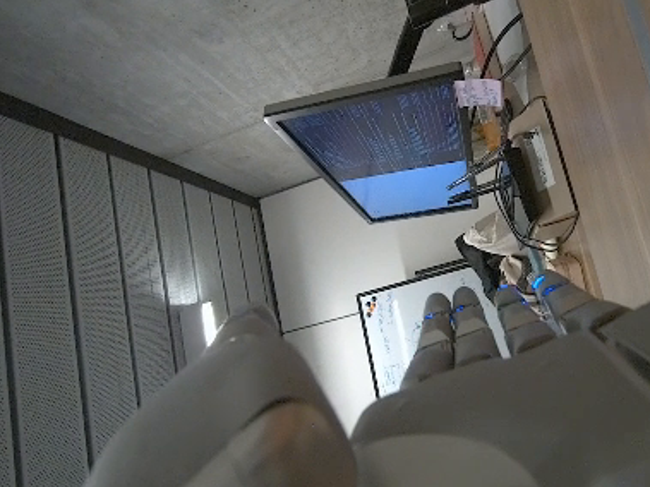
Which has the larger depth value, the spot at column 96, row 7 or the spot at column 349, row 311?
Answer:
the spot at column 349, row 311
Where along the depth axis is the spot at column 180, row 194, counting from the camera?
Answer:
210 centimetres
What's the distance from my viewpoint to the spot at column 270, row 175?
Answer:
244 centimetres
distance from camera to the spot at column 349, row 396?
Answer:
231 centimetres
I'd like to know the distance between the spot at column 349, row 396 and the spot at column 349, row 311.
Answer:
48 centimetres
